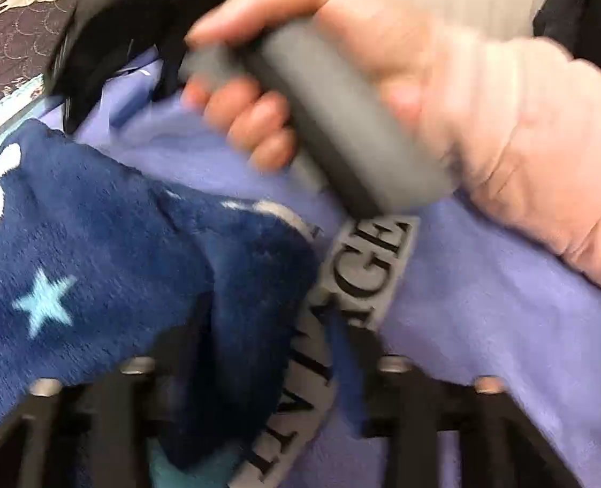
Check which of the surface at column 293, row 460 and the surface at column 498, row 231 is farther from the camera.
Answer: The surface at column 498, row 231, it's more distant.
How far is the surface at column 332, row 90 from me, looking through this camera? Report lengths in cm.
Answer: Its depth is about 9.2 centimeters.
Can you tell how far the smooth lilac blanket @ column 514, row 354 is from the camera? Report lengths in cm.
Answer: Depth: 10.8 centimeters.
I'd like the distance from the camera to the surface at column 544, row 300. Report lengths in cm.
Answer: Depth: 12.3 centimeters.
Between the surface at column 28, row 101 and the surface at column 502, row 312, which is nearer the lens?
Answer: The surface at column 502, row 312, by the look of it.
